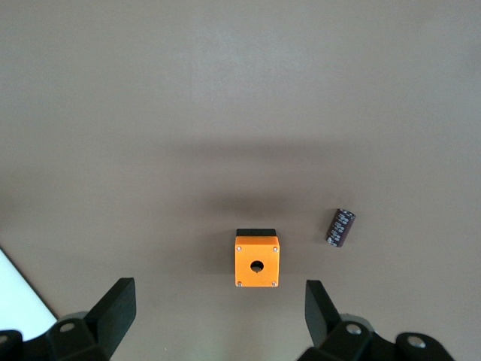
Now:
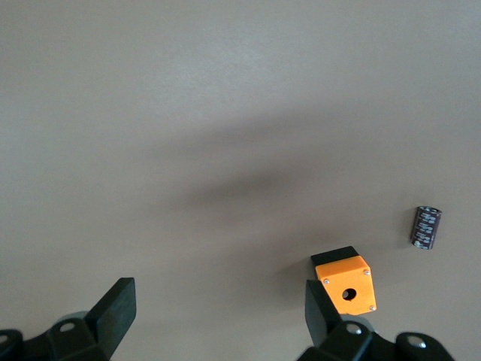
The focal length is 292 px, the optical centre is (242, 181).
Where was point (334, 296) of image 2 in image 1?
[243, 264]
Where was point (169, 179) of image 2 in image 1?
[127, 126]
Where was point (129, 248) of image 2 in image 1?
[77, 179]
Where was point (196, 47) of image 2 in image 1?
[177, 15]
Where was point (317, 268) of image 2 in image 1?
[237, 237]
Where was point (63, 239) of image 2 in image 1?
[19, 155]
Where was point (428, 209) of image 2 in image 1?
[345, 212]
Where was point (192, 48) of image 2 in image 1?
[173, 15]
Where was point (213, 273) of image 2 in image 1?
[147, 222]
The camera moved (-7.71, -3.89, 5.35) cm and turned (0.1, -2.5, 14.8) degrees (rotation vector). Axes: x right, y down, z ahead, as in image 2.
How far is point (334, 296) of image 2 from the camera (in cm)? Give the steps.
Match in image 1: (243, 264)
Lens distortion: small
With the camera's turn undone = (243, 264) rotated by (-0.1, 2.5, -14.8) degrees = (277, 260)
Disparity in x = 277 - 334 = -57 px
Pixels from centre = 277 - 242 = 35 px
Depth = (focal length * move right - pixels from centre * move ahead) / disparity = (292 * (-7.71) - 35 * 5.35) / (-57) = (-2251.32 - 187.25) / (-57) = -2438.57 / (-57) = 42.8 cm
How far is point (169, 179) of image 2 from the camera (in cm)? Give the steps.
Match in image 1: (127, 126)
Lens distortion: small
With the camera's turn undone = (127, 126) rotated by (-0.1, 2.5, -14.8) degrees = (131, 156)
Disparity in x = 131 - 169 = -38 px
Pixels from centre = 131 - 242 = -111 px
Depth = (focal length * move right - pixels from centre * move ahead) / disparity = (292 * (-7.71) - (-111) * 5.35) / (-38) = (-2251.32 - (-593.85)) / (-38) = -1657.47 / (-38) = 43.6 cm
